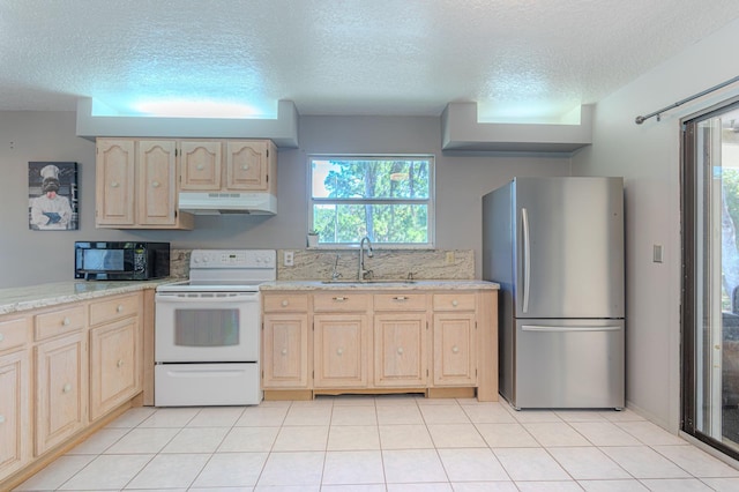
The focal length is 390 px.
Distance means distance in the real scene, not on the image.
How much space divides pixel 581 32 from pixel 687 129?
3.01 feet

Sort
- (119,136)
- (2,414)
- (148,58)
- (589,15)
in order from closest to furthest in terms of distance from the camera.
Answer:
(2,414) → (589,15) → (148,58) → (119,136)

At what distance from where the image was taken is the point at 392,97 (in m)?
3.12

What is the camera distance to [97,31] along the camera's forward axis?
2189mm

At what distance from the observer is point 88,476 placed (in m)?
1.96

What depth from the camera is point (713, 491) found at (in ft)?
6.04

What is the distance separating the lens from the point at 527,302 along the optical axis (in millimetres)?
2762

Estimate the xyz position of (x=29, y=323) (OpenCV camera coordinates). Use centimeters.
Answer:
(-162, 37, 184)

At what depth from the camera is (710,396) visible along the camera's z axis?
230 centimetres

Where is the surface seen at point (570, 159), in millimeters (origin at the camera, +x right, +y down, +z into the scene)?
(1886, -805, 3623)

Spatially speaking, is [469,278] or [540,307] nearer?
[540,307]

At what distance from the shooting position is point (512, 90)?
301 centimetres

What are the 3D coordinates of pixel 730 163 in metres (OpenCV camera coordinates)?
(2.07, -0.47, 2.22)

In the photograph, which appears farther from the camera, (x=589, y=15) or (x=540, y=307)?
(x=540, y=307)

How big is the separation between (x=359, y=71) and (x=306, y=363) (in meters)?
2.14

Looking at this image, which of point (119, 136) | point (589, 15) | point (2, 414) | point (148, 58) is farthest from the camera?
point (119, 136)

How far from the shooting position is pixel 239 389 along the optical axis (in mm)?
2797

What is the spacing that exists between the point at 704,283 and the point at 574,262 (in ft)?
2.33

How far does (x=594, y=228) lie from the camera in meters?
2.76

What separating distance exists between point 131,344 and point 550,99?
3.69m

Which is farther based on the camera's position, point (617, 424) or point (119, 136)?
point (119, 136)

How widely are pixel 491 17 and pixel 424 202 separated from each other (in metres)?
1.77

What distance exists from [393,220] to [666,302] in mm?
2123
